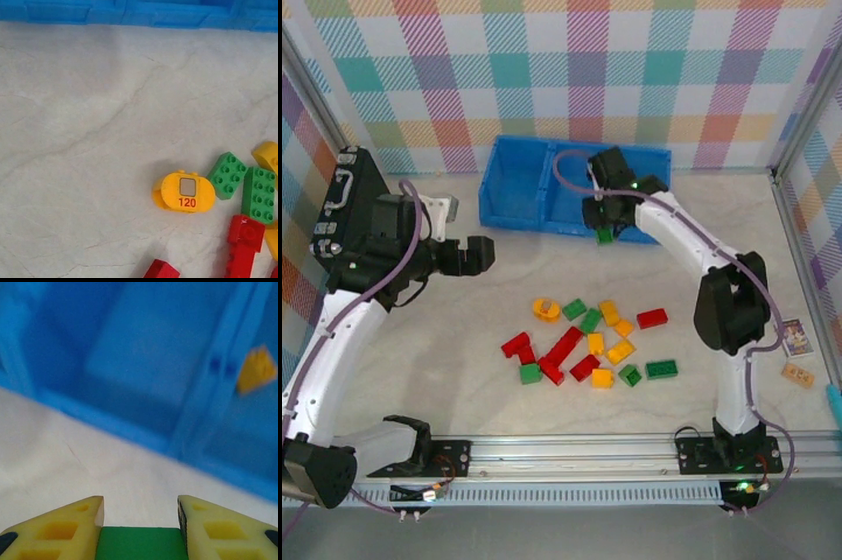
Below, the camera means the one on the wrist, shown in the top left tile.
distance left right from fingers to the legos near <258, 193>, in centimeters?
right by 15.2
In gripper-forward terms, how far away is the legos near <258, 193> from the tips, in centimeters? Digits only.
22.7
